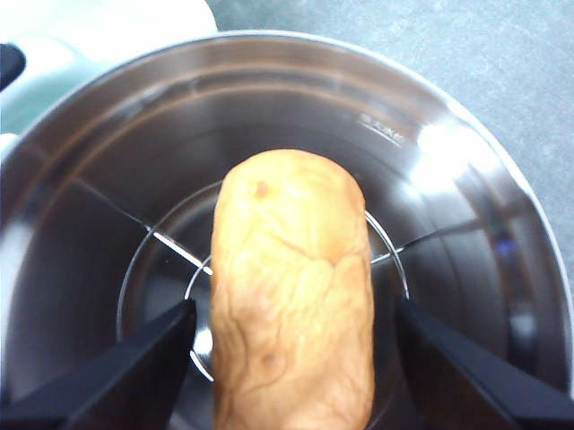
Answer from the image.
If the steel-lined steamer is the target, which direction of camera turn would correct the aim, left or right?
=> right
Which way should I push the orange-brown potato to get it closer to the steel-lined steamer: left or right, from the camera's view?
=> right
